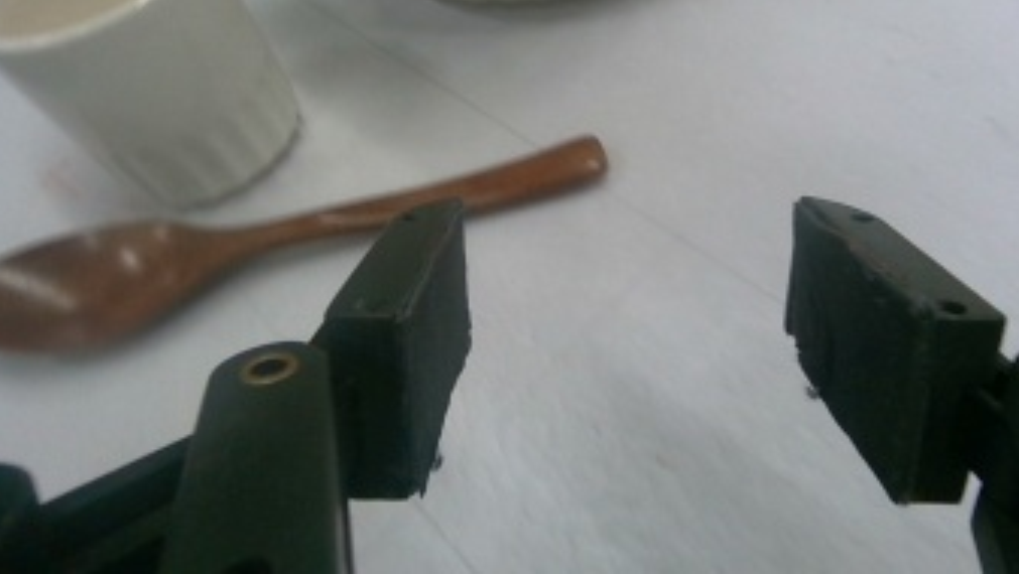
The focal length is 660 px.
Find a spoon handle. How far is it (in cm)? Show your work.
Position in the image: (569, 164)
Edges: (261, 248), (602, 156)
Size in pixels = √((602 - 261)² + (248 - 156)²) = 353 px
Physical size ≈ 10.4 cm
Distance = focal length × physical size / size in pixels = 660 × 10.4 / 353 = 19.4 cm
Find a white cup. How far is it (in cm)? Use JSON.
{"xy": [110, 22], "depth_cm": 15.9}
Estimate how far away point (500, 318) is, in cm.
17.2
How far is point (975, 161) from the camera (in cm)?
18.0
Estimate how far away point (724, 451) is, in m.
0.144
